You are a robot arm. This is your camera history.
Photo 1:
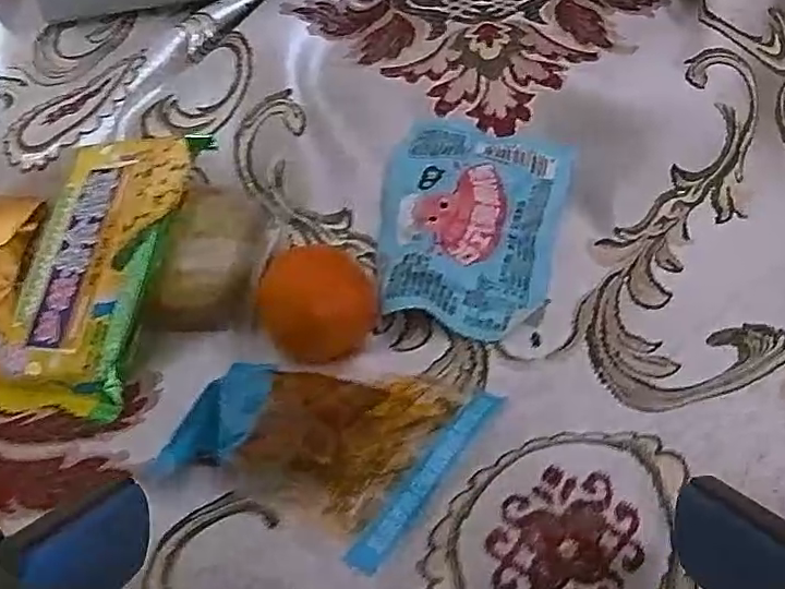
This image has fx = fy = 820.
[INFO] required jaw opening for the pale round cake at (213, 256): 0.03 m
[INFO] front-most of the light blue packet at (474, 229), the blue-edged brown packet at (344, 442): The blue-edged brown packet
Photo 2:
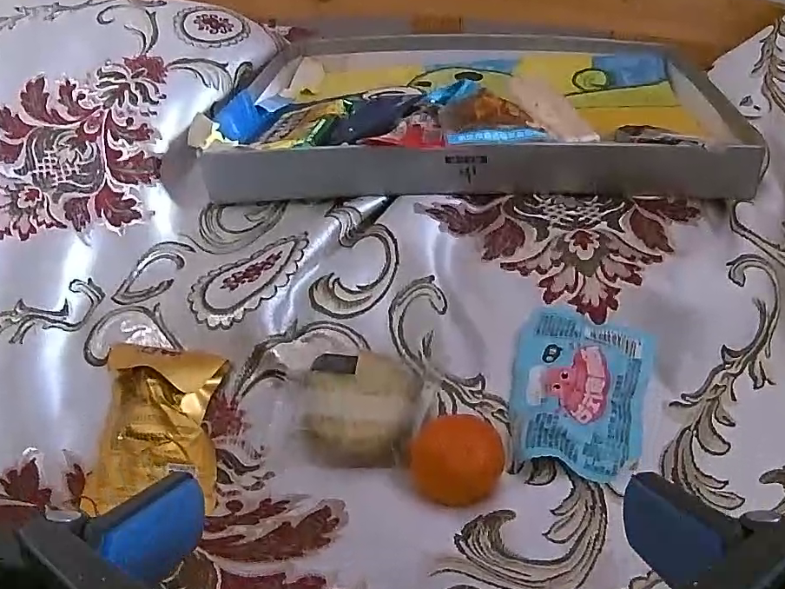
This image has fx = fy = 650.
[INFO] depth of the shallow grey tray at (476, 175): 0.37 m
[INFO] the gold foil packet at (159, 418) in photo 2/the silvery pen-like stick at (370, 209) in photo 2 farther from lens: The silvery pen-like stick
